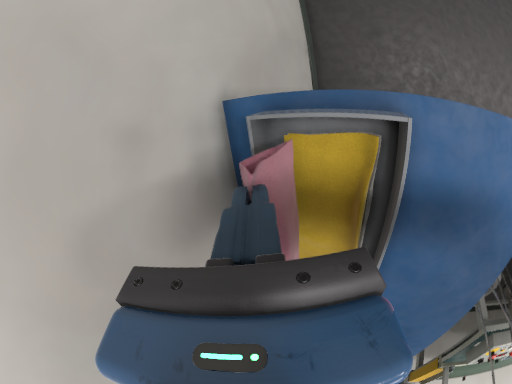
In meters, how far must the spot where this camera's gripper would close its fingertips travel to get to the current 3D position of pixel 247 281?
0.10

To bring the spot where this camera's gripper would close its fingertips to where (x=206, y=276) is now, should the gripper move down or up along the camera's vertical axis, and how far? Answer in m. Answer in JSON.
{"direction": "down", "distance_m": 0.022}

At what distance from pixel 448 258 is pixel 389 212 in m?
0.18

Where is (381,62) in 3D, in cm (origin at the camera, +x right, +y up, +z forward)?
(59.8, 61.7, 66.0)

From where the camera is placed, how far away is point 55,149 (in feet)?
0.34

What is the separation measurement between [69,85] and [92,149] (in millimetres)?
67

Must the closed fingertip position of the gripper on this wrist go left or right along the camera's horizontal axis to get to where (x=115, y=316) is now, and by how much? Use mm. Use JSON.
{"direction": "left", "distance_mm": 45}

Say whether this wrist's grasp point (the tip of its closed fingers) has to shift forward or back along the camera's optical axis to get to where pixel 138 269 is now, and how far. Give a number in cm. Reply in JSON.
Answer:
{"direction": "back", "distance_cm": 8.6}

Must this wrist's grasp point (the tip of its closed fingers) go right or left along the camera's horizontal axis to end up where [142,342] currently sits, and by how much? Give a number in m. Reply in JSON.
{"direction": "left", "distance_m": 0.030}

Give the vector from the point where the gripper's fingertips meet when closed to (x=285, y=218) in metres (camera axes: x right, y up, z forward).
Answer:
(0.035, -0.022, 0.057)

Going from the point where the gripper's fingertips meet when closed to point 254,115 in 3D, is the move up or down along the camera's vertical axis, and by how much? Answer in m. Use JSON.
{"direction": "up", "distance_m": 0.099}

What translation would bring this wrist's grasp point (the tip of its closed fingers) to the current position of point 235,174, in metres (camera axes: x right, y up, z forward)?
(-0.034, 0.039, 0.199)

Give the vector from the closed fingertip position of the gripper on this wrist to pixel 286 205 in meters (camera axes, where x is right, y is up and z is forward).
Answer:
(0.037, -0.008, 0.064)

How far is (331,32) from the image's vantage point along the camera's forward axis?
69.6 cm

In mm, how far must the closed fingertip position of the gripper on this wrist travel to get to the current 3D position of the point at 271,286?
100

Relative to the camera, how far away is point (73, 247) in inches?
4.82

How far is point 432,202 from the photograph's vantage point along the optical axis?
0.20 m

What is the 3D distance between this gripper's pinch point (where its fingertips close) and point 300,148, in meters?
0.14

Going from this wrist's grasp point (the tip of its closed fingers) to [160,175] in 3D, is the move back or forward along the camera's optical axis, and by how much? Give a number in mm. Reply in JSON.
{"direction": "forward", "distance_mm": 60}

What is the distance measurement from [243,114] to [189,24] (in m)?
0.17
